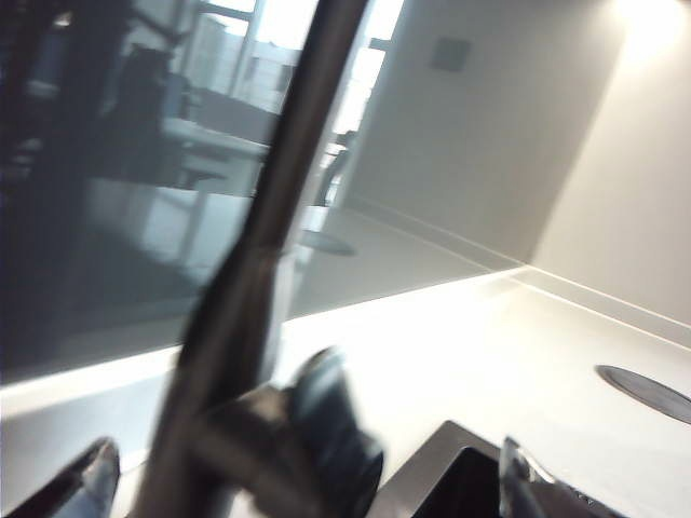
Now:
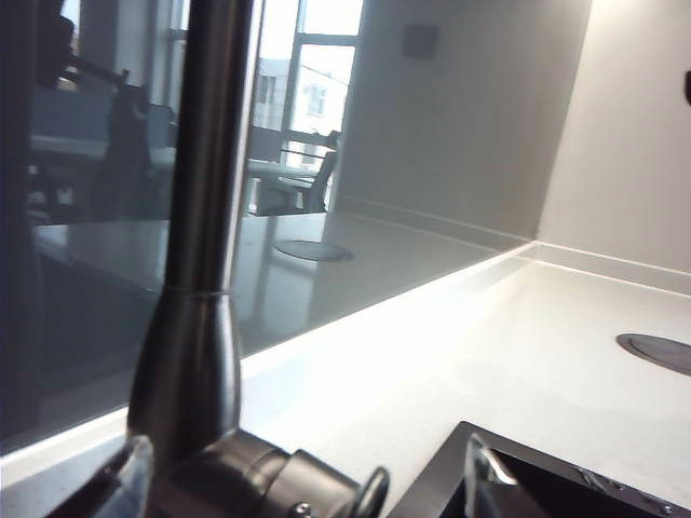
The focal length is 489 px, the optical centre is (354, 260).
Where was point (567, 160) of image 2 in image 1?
[572, 192]
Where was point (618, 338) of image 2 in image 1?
[598, 369]
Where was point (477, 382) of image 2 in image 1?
[466, 387]
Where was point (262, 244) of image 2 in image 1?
hidden
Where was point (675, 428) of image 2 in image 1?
[646, 457]
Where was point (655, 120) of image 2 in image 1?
[662, 167]
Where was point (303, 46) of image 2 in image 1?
hidden
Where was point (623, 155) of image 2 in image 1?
[626, 196]
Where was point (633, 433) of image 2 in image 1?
[607, 455]
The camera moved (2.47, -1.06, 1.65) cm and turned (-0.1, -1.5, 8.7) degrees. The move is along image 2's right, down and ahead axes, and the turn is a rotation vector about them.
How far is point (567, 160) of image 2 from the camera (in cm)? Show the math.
In image 1: (572, 192)
Lens distortion: small
With the camera's turn undone = (572, 192) rotated by (0.1, 1.5, -8.7) degrees = (574, 157)
Disparity in x = 574 - 567 = 7 px, too small to triangulate
Depth by eye ≈ 121.4 cm
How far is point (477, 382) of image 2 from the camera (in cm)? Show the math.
In image 1: (466, 387)
Lens distortion: small
With the camera's turn undone = (466, 387) rotated by (0.1, 1.5, -8.7) degrees = (497, 367)
Disparity in x = 497 - 477 = 20 px
Pixels from centre = 497 - 354 = 143 px
Depth = (focal length · move right - pixels from centre · move ahead) / disparity = (489 · 2.47 - 143 · 1.65) / 20 = (1207.83 - 235.95) / 20 = 971.88 / 20 = 48.6 cm
